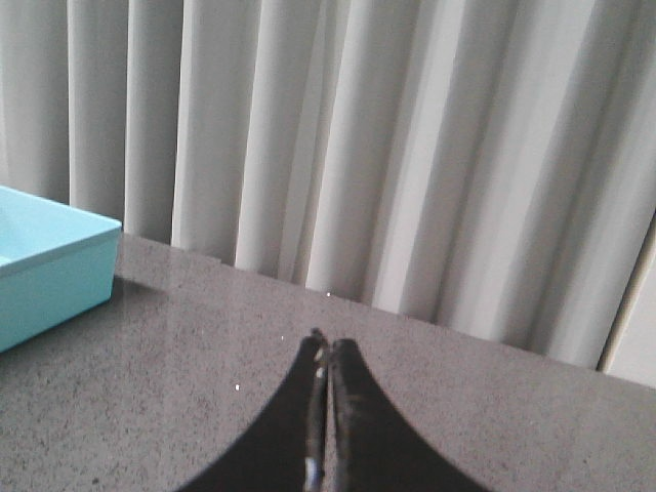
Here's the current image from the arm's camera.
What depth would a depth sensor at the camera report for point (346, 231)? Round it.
Roughly 29 in.
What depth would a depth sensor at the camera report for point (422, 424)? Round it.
Roughly 20 in.
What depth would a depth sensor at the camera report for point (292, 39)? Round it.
Roughly 27 in.
